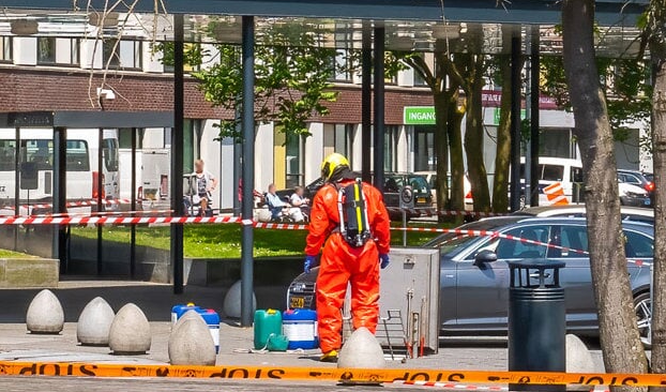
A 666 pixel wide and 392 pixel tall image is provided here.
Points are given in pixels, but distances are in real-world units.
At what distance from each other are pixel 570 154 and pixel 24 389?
2707 inches

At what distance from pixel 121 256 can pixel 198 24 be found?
32.9 feet

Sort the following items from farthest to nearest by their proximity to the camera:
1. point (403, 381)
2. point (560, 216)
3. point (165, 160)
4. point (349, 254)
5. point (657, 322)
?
point (165, 160)
point (560, 216)
point (349, 254)
point (403, 381)
point (657, 322)

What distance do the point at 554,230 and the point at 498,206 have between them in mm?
16176

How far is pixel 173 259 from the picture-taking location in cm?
2839

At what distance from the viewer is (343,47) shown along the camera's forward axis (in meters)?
30.8

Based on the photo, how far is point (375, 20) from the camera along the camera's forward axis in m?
23.2

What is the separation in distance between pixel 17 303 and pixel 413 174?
38.2 m

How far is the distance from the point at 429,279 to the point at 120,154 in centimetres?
3559

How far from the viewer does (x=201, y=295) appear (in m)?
28.1

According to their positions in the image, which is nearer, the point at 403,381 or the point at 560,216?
the point at 403,381

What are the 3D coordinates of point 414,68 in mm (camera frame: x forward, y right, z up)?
(41516, 1667, 2603)

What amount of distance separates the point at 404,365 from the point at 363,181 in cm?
176

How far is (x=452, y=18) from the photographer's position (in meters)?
23.6

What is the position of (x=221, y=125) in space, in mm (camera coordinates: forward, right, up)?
(47270, -2585, 1622)

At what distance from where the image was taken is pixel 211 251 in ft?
113

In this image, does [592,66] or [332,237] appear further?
[332,237]

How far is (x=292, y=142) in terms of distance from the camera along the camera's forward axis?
72.3 metres

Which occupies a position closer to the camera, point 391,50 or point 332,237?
point 332,237

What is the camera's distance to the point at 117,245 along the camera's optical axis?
1321 inches

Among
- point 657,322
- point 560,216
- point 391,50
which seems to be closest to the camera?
point 657,322

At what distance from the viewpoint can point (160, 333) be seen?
22.0 m

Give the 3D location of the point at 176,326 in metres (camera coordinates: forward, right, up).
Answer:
(17.84, -1.37, -1.13)
